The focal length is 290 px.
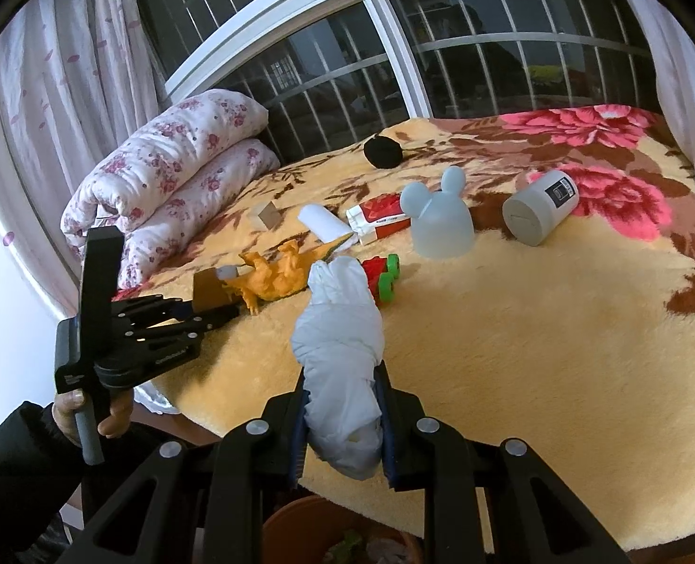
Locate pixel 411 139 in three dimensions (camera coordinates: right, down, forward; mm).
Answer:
(138, -313, 569)

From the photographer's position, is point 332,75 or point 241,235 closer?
point 241,235

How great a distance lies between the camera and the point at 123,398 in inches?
6.56

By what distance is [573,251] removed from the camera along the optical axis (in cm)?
19.5

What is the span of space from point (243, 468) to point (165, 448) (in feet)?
0.084

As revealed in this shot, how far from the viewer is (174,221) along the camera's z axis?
54.1 centimetres

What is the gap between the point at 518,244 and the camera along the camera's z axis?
0.235 m

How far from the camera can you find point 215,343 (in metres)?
0.227

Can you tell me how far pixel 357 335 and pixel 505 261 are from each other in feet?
0.576

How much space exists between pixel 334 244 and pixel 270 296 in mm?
96

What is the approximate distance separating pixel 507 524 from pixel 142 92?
1.210 meters

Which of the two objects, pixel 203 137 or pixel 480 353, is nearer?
pixel 480 353

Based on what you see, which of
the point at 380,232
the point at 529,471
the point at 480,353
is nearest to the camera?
the point at 529,471

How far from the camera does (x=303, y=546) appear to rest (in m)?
0.335

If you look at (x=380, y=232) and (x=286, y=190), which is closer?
(x=380, y=232)

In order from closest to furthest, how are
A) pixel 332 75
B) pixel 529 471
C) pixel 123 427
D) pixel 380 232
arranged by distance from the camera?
pixel 529 471 → pixel 123 427 → pixel 380 232 → pixel 332 75

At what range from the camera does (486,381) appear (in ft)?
0.417

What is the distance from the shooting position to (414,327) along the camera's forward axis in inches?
6.77

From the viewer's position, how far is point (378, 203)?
0.301 meters

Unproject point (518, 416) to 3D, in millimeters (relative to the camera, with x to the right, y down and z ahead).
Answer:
(79, 60, 106)

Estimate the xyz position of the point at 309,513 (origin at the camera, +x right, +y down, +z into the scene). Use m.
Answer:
(-0.055, 0.336, 0.322)

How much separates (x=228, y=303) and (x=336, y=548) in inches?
19.03

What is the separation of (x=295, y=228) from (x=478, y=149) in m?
0.333
